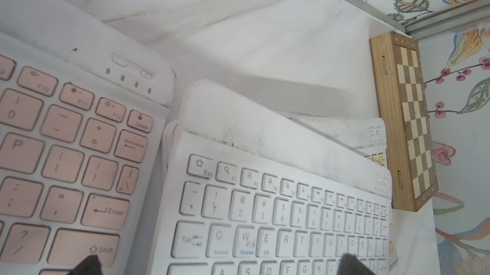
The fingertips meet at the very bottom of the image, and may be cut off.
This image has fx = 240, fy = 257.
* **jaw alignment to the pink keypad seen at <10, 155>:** left: 91 millimetres; up: 33 millimetres
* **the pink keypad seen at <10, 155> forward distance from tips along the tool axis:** 27 millimetres
